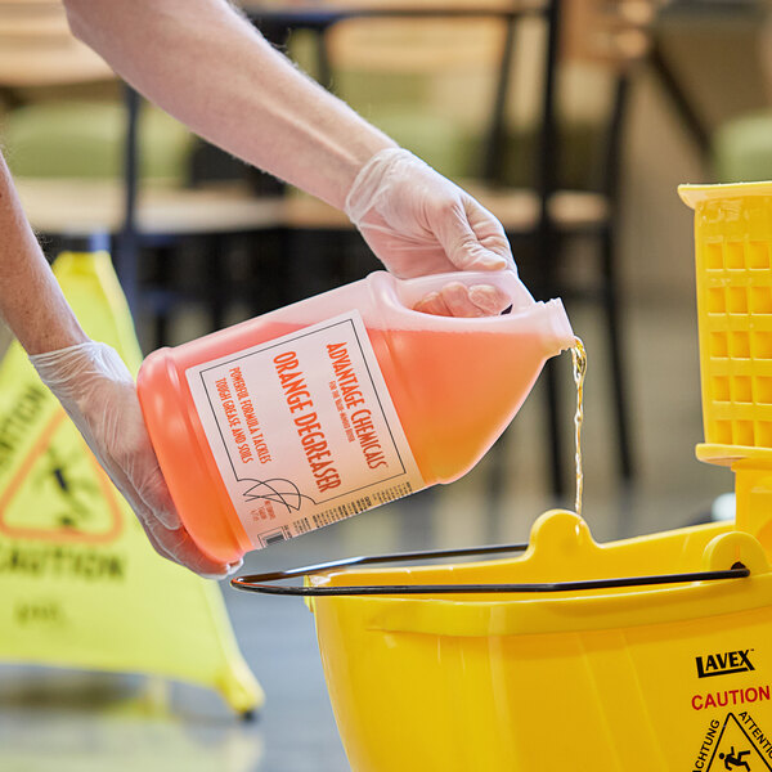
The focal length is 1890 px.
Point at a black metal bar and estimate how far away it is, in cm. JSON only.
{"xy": [489, 588], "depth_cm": 122.5}
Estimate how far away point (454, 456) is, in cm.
128.5
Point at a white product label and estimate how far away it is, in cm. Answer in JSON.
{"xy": [303, 430], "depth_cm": 125.8}
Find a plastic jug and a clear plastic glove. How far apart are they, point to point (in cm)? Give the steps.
Plastic jug: at (339, 403), depth ≈ 125.5 cm
Clear plastic glove: at (122, 444), depth ≈ 130.9 cm
Offset across the image ≈ 15.4 cm
Depth offset = 130.9 - 125.5 = 5.4 cm
Straight-line distance = √(offset across the image² + depth offset²) = √(15.4² + 5.4²) = 16.3 cm
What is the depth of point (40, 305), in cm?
134.6
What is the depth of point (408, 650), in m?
1.253
